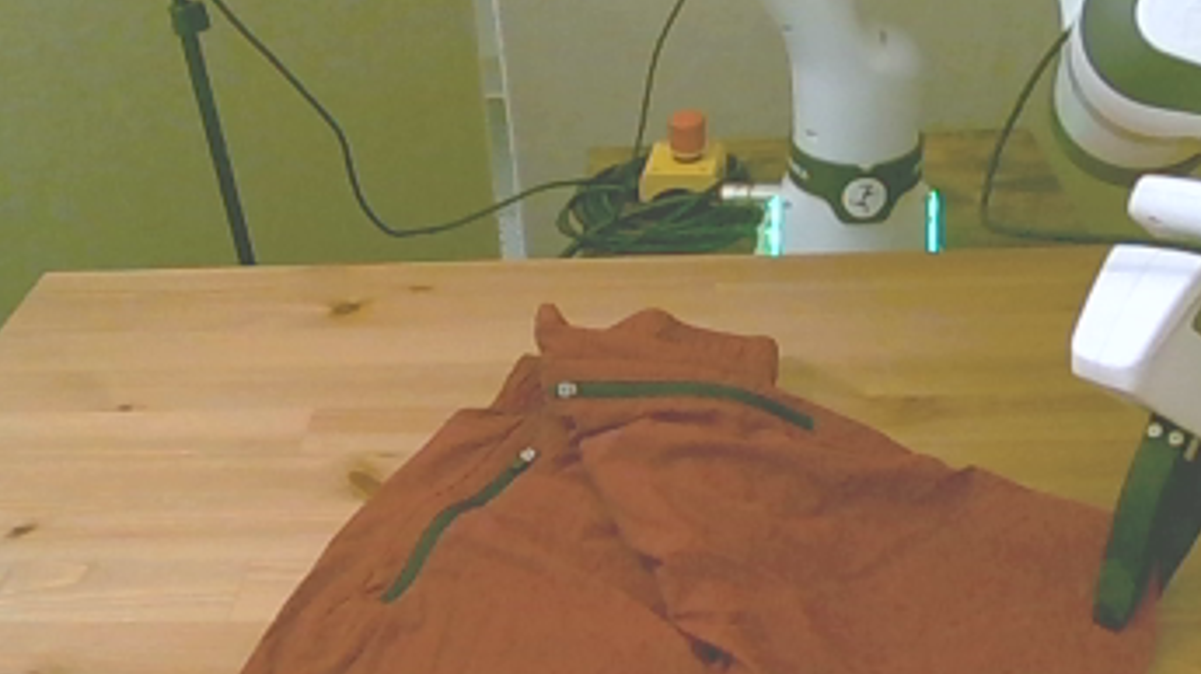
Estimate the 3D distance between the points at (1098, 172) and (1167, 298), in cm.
19.8
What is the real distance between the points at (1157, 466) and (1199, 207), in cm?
12.6
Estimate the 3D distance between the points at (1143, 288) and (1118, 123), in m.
0.119
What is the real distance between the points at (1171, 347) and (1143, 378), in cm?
2.0
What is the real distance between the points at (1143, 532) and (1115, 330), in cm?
11.1
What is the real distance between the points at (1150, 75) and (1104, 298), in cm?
11.3
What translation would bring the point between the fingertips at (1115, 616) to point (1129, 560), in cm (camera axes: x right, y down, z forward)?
0.2, -2.9, -1.3
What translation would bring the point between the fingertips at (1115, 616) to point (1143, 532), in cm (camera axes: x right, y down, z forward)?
0.8, -4.3, -1.7
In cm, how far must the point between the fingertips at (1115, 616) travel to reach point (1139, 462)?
7.7
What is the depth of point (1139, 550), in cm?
64.9
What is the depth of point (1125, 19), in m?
0.640
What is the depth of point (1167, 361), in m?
0.604
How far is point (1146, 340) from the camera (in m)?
0.590
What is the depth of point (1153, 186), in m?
0.627
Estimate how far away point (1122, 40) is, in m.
0.640
